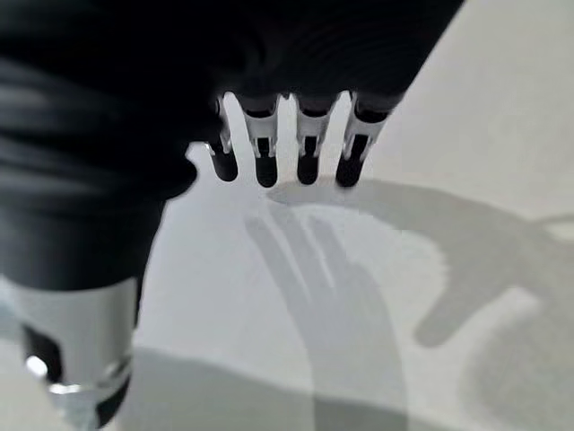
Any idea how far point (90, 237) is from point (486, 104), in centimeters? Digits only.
32.2
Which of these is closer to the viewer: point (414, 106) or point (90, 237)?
point (90, 237)
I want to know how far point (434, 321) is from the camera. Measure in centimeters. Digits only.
21.2
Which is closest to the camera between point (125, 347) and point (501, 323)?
point (125, 347)
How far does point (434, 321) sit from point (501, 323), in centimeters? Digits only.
4.7
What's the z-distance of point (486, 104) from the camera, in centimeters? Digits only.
25.5
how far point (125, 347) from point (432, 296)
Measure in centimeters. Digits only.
21.3
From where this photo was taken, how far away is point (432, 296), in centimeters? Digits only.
21.6
